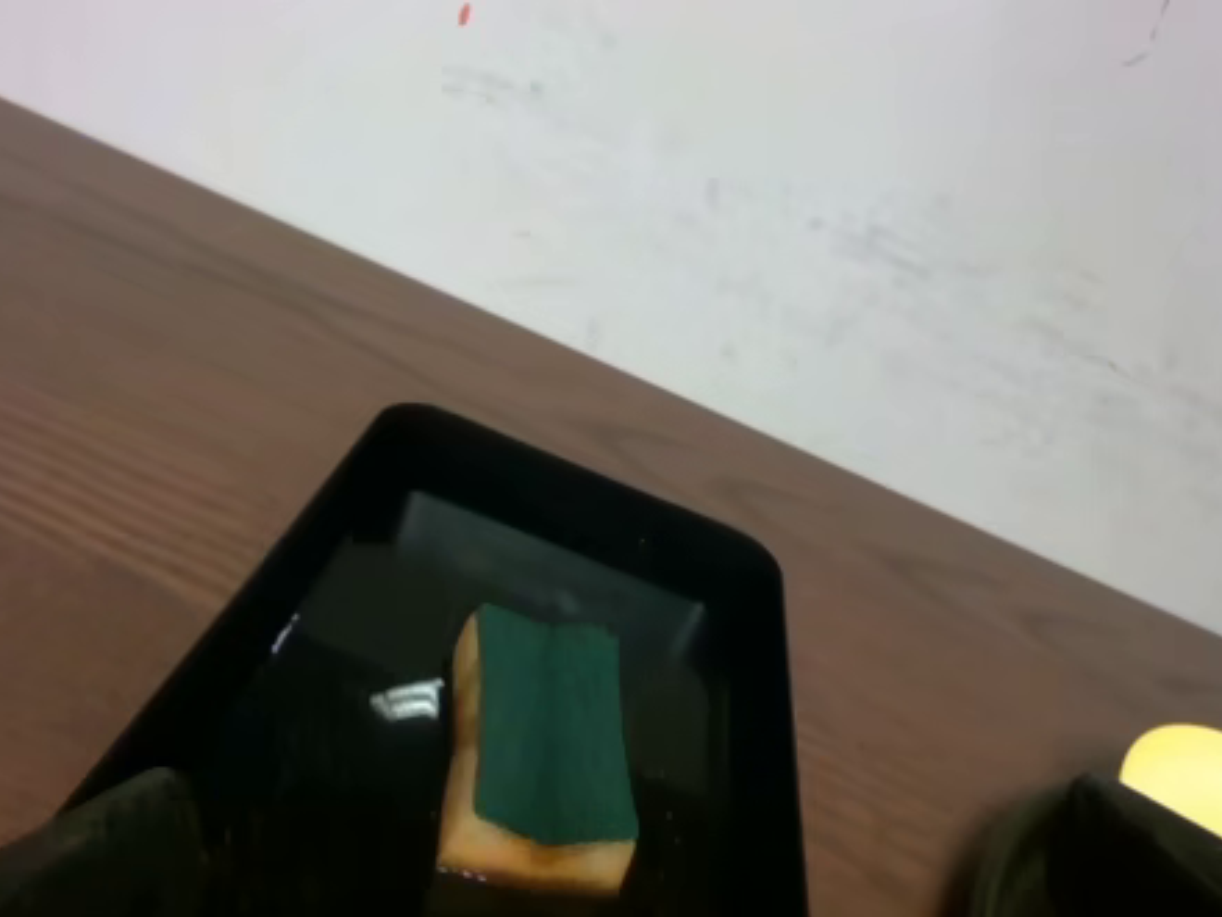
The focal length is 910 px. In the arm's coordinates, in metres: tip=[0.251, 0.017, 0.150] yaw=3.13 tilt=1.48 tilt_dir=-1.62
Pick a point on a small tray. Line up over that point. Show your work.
Small tray: at (745, 693)
Going straight down, the gripper lands: below the image
Gap right in the image ≈ 0.114 m
Gap up in the image ≈ 0.208 m
Image right, in the arm's axes = (cos(yaw), sin(yaw)) = (cos(3.13), sin(3.13)) = (-1.000, 0.012)
Image up, in the arm's axes = (-sin(yaw), cos(yaw)) = (-0.012, -1.000)
Move = gap right × image right + gap up × image up = 0.114 × (-1.000, 0.012) + 0.208 × (-0.012, -1.000) = (-0.116, -0.207) m
New position = tip + move = (0.251, 0.017) + (-0.116, -0.207) = (0.135, -0.190) m
Distance to move = √((-0.116)² + (-0.207)²) = 0.237 m
Already lined up (within 0.02 m)? 0.237 ≥ 0.02, so no
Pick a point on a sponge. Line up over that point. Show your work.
Sponge: at (540, 737)
Going straight down, the gripper lands: below the image
Gap right in the image ≈ 0.025 m
Gap up in the image ≈ 0.135 m
Image right, in the arm's axes = (cos(yaw), sin(yaw)) = (cos(3.13), sin(3.13)) = (-1.000, 0.012)
Image up, in the arm's axes = (-sin(yaw), cos(yaw)) = (-0.012, -1.000)
Move = gap right × image right + gap up × image up = 0.025 × (-1.000, 0.012) + 0.135 × (-0.012, -1.000) = (-0.027, -0.135) m
New position = tip + move = (0.251, 0.017) + (-0.027, -0.135) = (0.224, -0.118) m
Distance to move = √((-0.027)² + (-0.135)²) = 0.138 m
Already lined up (within 0.02 m)? 0.138 ≥ 0.02, so no
